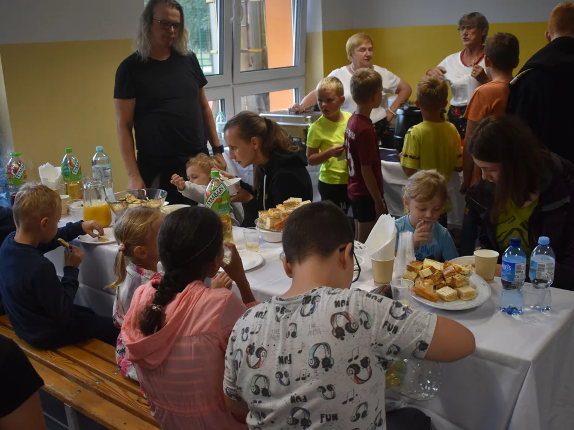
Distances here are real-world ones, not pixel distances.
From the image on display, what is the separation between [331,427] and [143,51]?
242 cm

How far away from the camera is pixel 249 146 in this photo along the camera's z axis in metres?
2.64

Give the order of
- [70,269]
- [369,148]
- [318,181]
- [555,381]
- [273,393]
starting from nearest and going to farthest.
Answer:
[273,393] < [555,381] < [70,269] < [369,148] < [318,181]

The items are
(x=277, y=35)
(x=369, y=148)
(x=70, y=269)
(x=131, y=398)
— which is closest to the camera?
(x=131, y=398)

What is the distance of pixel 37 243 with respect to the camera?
6.96ft

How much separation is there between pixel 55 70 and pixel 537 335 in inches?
133

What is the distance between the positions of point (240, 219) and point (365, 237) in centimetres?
74

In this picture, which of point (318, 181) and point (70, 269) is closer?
point (70, 269)

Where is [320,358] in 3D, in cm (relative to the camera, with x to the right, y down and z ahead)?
(7, 29, 112)

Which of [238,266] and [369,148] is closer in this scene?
[238,266]

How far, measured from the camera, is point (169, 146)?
3.16 metres

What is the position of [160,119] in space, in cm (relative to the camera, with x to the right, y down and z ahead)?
(-72, -54, 312)

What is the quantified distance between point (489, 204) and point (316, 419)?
1.32 m

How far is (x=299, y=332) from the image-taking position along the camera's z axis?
3.75ft

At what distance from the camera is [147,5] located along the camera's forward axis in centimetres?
294

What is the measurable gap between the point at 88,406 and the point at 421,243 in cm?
132

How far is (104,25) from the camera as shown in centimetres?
388

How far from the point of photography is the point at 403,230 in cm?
224

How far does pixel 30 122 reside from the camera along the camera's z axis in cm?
362

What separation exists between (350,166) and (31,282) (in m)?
1.81

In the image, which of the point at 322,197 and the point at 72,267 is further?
the point at 322,197

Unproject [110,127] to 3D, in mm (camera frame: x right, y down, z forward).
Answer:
(-1293, -643, 4038)

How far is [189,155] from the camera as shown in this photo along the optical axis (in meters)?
3.24
